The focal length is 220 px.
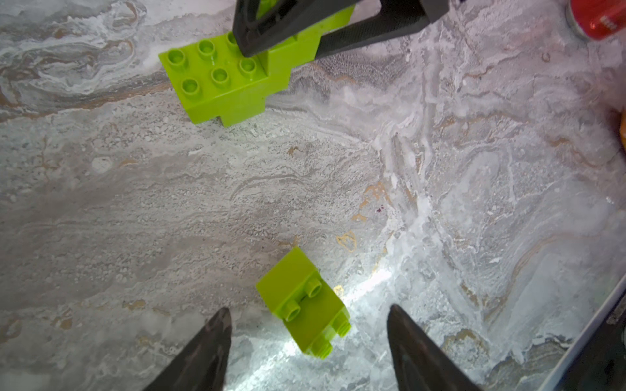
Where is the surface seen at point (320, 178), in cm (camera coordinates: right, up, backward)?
(0.8, 0.9, -16.7)

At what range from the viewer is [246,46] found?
108mm

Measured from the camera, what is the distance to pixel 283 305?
118mm

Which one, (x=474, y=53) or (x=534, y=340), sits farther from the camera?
(x=474, y=53)

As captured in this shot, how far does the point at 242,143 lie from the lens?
15.7cm

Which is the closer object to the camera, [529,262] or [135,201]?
[135,201]

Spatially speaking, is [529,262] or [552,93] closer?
[529,262]

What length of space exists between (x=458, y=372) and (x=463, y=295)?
15.1 centimetres

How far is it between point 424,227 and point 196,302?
17.5 cm

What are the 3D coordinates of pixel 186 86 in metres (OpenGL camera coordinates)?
(-0.066, 0.052, -0.116)

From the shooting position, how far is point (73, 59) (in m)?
0.140

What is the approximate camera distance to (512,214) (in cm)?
20.5

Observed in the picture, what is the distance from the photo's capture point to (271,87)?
0.457ft

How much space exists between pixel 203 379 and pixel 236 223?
0.284ft

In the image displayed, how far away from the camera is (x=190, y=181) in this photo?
14.6cm

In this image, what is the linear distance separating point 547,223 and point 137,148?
354 mm

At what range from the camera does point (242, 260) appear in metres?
0.147

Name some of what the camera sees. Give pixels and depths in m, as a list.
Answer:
- single small square lego brick [304, 305]: 0.125 m
